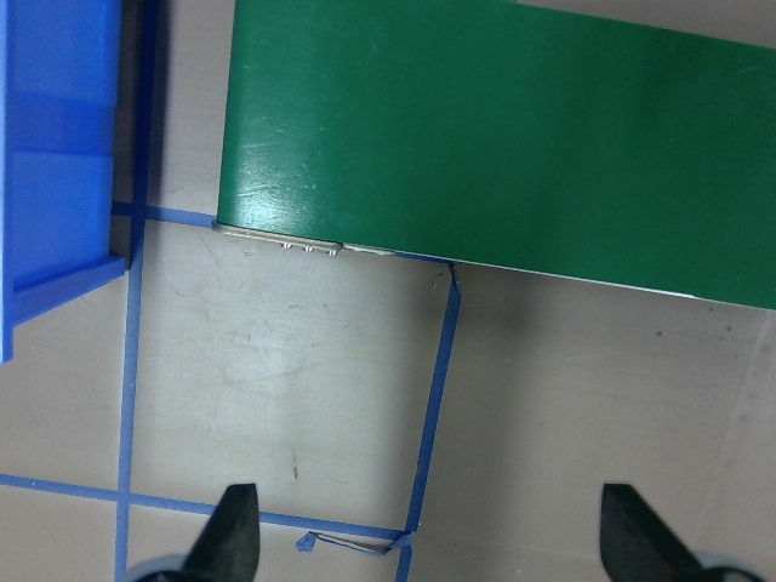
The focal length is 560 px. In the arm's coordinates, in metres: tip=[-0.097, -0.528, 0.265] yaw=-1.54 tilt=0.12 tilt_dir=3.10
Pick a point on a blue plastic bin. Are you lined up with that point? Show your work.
Blue plastic bin: pixel (61, 43)
Where the gripper would land: (410, 290)
Error right in the image ~ -0.197 m
Error up in the image ~ 0.162 m
Image right, in the arm's axes = (cos(yaw), sin(yaw)) = (cos(-1.54), sin(-1.54)) = (0.031, -1.000)
Image up, in the arm's axes = (-sin(yaw), cos(yaw)) = (1.000, 0.031)
Move = error right * image right + error up * image up = -0.197 * (0.031, -1.000) + 0.162 * (1.000, 0.031) = (0.156, 0.202) m
Target = tip + move = (-0.097, -0.528) + (0.156, 0.202) = (0.059, -0.326) m
Length of the move = sqrt(0.156**2 + 0.202**2) = 0.255 m
Lined up (within 0.02 m)? 0.255 >= 0.02, so no
